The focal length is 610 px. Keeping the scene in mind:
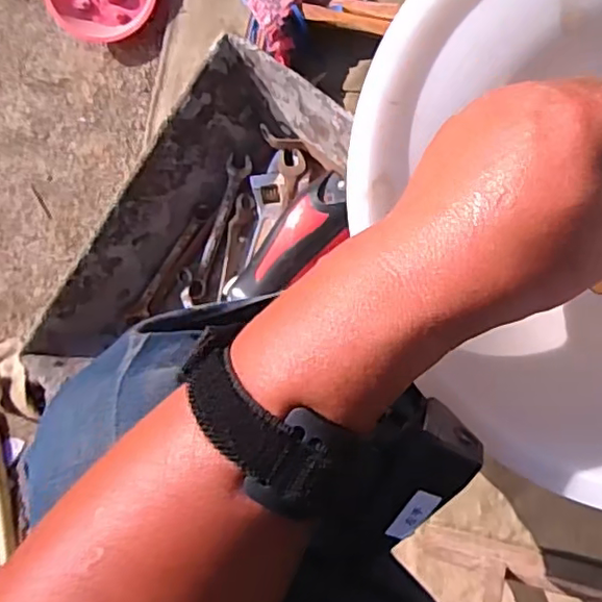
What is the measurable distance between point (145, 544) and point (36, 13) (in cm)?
91.5

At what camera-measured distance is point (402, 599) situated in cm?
37.7

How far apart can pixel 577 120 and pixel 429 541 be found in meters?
0.67

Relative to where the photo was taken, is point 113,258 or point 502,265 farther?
point 113,258

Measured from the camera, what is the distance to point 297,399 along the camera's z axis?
0.715ft

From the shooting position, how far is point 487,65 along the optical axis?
28.1 cm

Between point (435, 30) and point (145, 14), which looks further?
point (145, 14)

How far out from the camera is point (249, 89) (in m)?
0.73

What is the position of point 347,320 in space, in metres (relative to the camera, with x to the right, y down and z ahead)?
(0.017, 0.005, 0.213)

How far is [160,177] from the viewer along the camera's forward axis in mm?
759

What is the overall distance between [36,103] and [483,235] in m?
0.91

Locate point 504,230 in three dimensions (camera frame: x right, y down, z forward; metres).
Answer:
(0.069, -0.024, 0.194)

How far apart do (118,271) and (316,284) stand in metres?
0.63

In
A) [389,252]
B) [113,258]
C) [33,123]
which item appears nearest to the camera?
[389,252]

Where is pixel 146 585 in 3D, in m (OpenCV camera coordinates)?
(-0.048, 0.092, 0.231)

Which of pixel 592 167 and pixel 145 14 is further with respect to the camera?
pixel 145 14

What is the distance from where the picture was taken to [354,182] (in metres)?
0.28

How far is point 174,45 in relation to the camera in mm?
831

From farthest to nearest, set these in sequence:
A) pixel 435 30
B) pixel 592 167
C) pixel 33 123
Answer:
1. pixel 33 123
2. pixel 435 30
3. pixel 592 167

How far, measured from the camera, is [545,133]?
190 millimetres

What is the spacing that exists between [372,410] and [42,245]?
853mm

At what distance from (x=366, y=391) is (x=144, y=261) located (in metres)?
0.66

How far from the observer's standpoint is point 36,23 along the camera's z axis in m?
0.92
